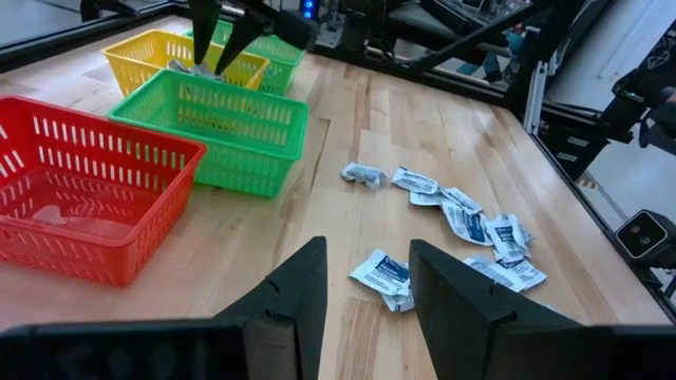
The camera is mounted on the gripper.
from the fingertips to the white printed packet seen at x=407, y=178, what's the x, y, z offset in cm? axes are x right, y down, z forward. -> (6.9, -3.6, 30.0)
